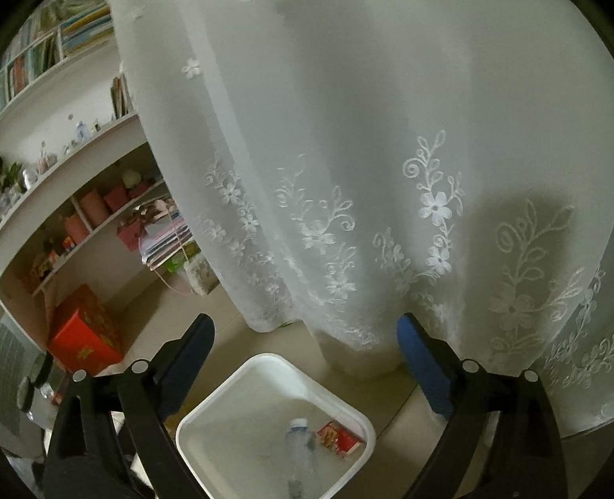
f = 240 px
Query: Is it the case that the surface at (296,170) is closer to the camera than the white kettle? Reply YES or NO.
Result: I can't tell, because I don't see any white kettle.
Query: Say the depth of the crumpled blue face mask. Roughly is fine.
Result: There isn't a crumpled blue face mask in this view.
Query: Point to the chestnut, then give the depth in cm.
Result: I can't see the chestnut here.
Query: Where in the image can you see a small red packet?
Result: (339,439)
